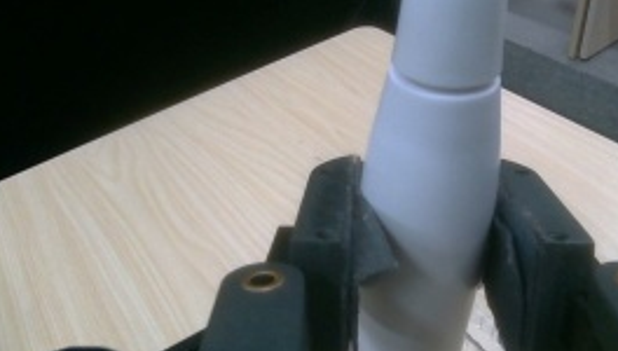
Estimate the camera's range to pixel (467, 232).
8.5 cm
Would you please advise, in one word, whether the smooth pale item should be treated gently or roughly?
Gently
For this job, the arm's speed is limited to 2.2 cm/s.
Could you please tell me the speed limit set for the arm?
2.2 cm/s
Compute the depth of the spot seen at (436, 164) in camera coordinates.
8.0 cm
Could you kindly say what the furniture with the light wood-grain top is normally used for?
It is normally used as a flat surface for working or placing things on.
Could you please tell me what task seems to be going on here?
Gripping a pale tapered object
For this image, determine the depth of pixel (73, 291).
40.1 cm
